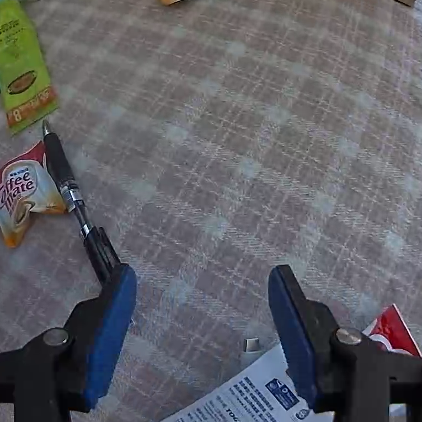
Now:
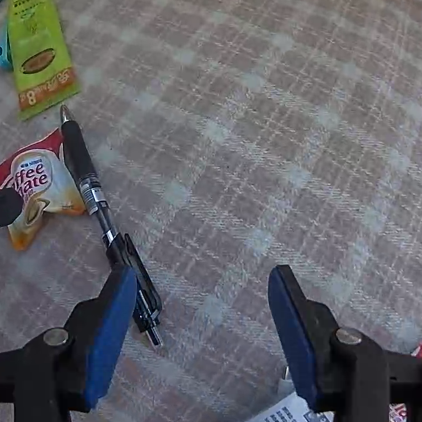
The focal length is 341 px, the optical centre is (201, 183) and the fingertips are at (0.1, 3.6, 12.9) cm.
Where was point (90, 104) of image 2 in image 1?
[68, 118]
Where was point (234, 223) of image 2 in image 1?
[193, 213]
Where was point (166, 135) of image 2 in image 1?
[132, 141]
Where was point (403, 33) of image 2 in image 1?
[354, 29]
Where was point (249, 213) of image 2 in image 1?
[206, 203]
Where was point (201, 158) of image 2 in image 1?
[163, 158]
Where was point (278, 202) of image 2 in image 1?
[232, 192]
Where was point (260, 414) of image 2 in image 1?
[224, 384]
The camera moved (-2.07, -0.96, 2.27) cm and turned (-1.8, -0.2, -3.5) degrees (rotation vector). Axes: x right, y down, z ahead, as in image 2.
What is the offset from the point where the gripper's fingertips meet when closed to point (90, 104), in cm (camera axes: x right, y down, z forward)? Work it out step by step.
In image 1: (68, 118)
Lens distortion: too large to triangulate
Depth ≈ 19.8 cm
Right of the camera ≈ -6.9 cm
Down from the camera ≈ -4.9 cm
Offset = (right, down, depth) - fingertips = (-6.9, -4.9, 19.8) - (0.1, 3.6, 12.9) = (-7.0, -8.5, 6.9) cm
Would closing now pinch that exact spot? no
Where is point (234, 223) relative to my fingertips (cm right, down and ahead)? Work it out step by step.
In image 1: (193, 213)
Lens distortion: small
With the camera's turn undone = (193, 213) rotated by (1.8, 0.2, 3.5) degrees = (193, 202)
Parallax in x = 193 - 234 = -41 px
Pixels from centre = 193 - 201 = -8 px
Depth = (focal length × move right - pixels from centre × move ahead) / parallax = (341 × (-2.07) - (-8) × 2.27) / (-41) = (-705.87 - (-18.16)) / (-41) = -687.71 / (-41) = 16.8 cm
Right of the camera = (x - centre x) × depth / focal length = (234 - 201) × 16.8 / 341 = 1.6 cm
Down from the camera = (y - centre y) × depth / focal length = (223 - 183) × 16.8 / 341 = 2.0 cm
Offset = (right, down, depth) - fingertips = (1.6, 2.0, 16.8) - (0.1, 3.6, 12.9) = (1.5, -1.6, 3.9) cm
Would closing now pinch that exact spot? no
